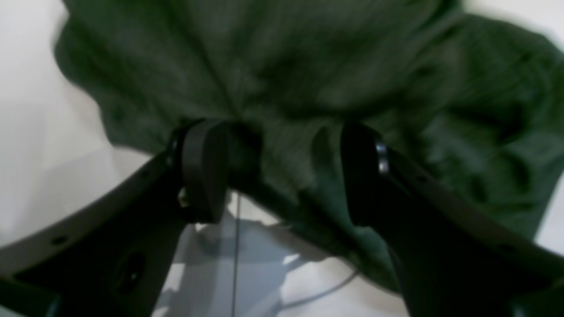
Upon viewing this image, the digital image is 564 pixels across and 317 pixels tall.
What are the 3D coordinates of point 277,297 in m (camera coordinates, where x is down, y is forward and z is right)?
(0.105, 0.183, -0.004)

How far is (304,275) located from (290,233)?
0.040 meters

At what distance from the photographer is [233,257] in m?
0.164

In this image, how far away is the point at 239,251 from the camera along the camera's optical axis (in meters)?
0.164

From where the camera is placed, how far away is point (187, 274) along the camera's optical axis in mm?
161

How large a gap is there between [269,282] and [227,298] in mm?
32

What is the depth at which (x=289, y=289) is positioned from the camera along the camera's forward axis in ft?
0.599

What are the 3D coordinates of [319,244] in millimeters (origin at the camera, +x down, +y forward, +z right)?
(61, 173, 27)

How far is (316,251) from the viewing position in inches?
6.98

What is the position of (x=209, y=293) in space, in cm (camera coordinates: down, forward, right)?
(9.4, 16.8, -5.1)

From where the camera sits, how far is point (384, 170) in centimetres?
8.2

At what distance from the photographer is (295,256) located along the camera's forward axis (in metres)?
0.175

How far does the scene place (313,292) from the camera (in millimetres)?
189

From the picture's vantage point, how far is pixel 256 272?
172 millimetres

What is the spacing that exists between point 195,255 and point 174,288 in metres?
0.028
